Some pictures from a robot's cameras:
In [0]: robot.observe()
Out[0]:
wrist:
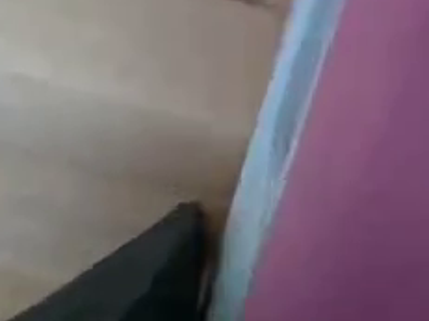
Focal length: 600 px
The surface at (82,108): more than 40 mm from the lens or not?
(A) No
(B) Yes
(B)
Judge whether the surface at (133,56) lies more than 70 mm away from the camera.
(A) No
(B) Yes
(B)
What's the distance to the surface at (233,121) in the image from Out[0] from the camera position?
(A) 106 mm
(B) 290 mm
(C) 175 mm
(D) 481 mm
(A)
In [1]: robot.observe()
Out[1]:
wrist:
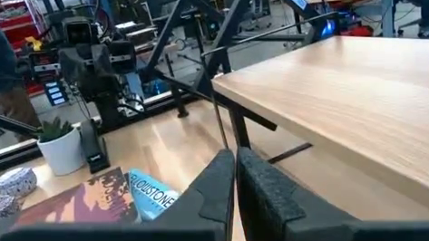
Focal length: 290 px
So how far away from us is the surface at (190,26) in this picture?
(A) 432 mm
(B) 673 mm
(B)
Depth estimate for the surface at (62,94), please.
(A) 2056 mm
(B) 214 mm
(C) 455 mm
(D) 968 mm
(A)
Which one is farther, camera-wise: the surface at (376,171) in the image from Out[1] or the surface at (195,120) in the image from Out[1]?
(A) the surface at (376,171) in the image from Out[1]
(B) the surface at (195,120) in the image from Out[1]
(B)
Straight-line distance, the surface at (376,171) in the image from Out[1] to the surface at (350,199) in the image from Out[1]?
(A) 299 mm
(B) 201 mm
(B)
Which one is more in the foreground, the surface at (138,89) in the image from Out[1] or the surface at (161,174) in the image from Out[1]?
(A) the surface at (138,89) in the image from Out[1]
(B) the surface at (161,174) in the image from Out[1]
(B)
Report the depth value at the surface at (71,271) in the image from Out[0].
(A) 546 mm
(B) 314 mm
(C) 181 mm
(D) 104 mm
(D)
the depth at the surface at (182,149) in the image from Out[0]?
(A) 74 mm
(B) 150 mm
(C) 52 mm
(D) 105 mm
(D)
